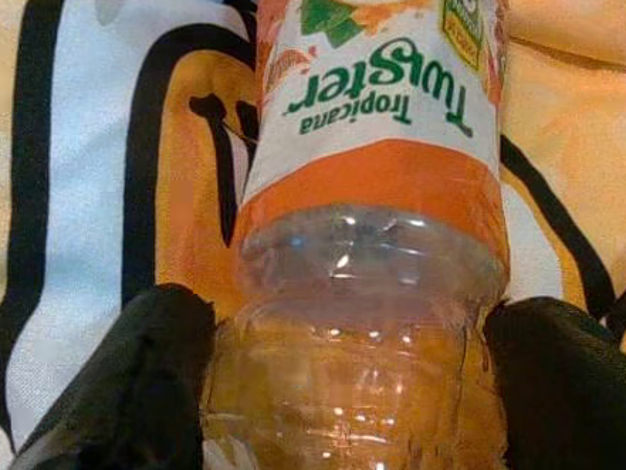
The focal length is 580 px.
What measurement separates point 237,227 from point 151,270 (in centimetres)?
2.7

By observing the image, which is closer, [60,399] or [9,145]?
[60,399]

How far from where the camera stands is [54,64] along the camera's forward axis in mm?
127

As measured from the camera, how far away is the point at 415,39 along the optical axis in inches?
3.88

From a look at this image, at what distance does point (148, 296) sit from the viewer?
0.093 m

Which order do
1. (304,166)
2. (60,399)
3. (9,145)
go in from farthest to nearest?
(9,145), (304,166), (60,399)

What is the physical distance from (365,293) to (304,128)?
0.030 metres

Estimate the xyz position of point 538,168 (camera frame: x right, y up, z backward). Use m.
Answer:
(0.052, 0.015, -0.133)

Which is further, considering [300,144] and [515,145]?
[515,145]

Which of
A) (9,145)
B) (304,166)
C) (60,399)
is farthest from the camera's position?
(9,145)

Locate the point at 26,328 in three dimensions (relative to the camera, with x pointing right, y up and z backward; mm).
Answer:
(-58, -19, -115)

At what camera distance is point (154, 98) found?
5.16 inches

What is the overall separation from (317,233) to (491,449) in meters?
0.041

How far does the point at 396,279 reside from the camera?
0.086 m

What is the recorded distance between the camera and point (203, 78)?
0.138 metres

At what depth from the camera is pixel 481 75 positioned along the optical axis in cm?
10.3

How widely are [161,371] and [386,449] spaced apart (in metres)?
0.032

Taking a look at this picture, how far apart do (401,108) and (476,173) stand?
1.6cm

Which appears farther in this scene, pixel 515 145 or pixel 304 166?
pixel 515 145

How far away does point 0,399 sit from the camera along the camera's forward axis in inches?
4.46

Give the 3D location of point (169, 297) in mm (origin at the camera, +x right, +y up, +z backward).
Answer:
(-23, -10, -92)

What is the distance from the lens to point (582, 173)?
0.429ft
